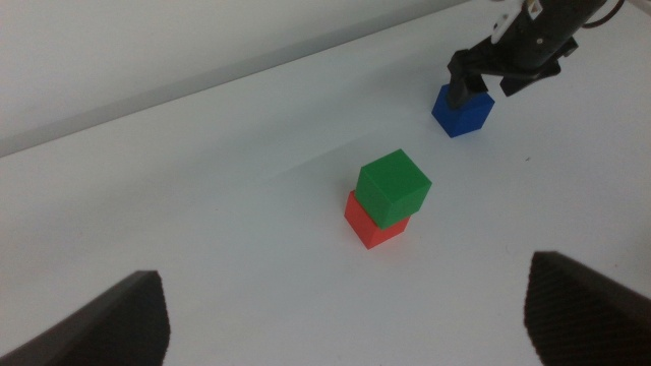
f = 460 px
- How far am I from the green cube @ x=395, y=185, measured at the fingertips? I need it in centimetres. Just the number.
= 31.7
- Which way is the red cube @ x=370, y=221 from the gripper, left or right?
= right
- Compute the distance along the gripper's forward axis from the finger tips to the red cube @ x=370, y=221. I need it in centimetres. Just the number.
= 31.7
